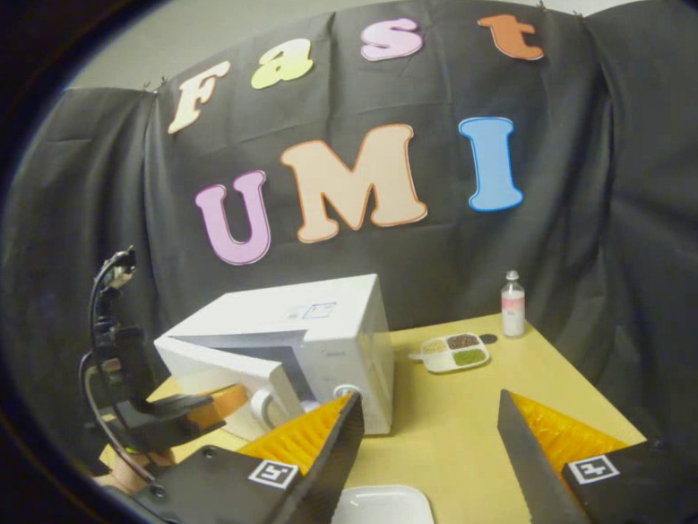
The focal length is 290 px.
the point at (235, 207) observed depth (mm): 862
range to the point at (356, 152) (mm): 726
the point at (245, 248) range from camera (mm): 888
viewer distance to the point at (317, 476) (mm): 69
the point at (447, 165) camera distance (mm): 689
